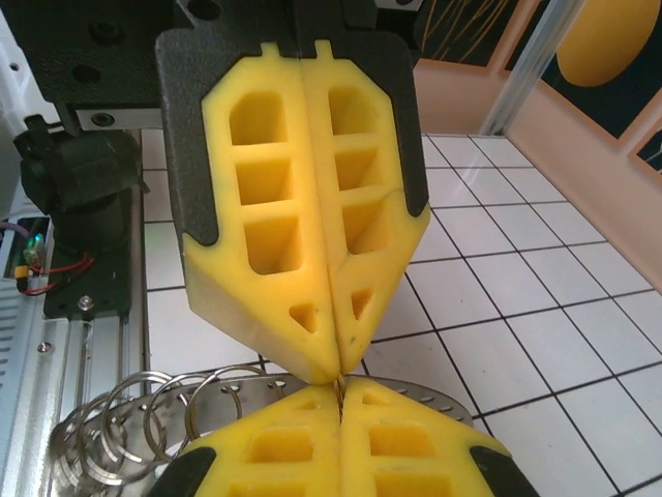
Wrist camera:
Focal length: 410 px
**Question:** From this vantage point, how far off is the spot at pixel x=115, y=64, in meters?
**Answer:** 0.093 m or so.

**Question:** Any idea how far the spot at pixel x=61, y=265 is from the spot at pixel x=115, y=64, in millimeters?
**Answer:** Roughly 377 mm in a straight line.

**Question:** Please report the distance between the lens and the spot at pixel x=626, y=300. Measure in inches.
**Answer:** 22.7 in.

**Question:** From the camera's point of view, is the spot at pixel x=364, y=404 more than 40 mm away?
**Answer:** yes

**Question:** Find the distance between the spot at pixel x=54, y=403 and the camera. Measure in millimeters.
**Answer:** Approximately 322 mm.

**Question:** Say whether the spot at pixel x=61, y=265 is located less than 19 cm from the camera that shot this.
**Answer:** no

